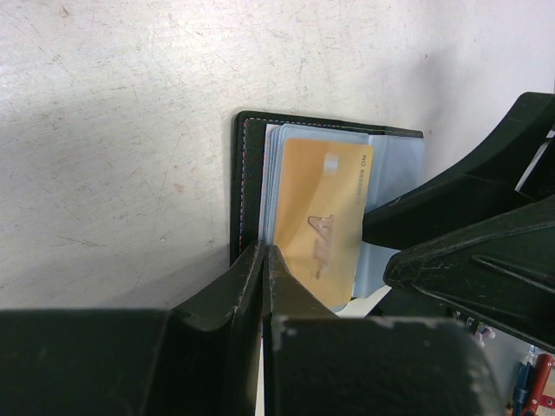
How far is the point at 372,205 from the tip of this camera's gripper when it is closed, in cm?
7.3

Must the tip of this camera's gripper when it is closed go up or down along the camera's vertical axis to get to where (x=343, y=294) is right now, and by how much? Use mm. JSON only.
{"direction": "down", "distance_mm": 27}

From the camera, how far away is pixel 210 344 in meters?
0.045

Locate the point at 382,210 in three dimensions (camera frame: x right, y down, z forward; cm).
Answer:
(5.7, -0.1, 18.3)

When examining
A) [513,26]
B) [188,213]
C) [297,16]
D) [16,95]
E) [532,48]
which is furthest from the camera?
[532,48]

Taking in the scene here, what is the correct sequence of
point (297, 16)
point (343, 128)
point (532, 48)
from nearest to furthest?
point (297, 16)
point (343, 128)
point (532, 48)

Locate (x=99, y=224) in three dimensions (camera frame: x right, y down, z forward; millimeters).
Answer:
(-58, 4, 111)

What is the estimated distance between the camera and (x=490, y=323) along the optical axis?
0.469 feet

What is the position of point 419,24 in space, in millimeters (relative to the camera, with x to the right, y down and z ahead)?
(94, -122, 220)

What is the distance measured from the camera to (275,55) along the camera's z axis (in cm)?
14.8

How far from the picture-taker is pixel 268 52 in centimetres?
14.5

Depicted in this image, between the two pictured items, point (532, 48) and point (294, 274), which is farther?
point (532, 48)

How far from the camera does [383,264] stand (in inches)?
8.09

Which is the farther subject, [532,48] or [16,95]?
[532,48]

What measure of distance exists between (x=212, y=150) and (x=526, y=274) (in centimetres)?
13.8

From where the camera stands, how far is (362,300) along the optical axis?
8.80 inches

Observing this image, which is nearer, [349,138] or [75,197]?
[75,197]

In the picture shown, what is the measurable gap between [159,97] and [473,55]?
27.9cm

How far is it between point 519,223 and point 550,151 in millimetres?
82

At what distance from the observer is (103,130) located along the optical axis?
0.353 ft

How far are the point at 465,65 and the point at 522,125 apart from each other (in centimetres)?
12.9

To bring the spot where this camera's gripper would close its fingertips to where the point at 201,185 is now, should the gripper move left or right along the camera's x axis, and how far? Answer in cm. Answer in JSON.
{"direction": "left", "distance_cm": 2.4}

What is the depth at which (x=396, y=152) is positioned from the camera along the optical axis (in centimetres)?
20.1

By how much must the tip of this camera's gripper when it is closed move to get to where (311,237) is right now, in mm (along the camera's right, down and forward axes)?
(22, -5, 13)

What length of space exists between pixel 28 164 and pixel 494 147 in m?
0.203

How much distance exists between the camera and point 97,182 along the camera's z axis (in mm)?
109

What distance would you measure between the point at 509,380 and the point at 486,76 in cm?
50.5
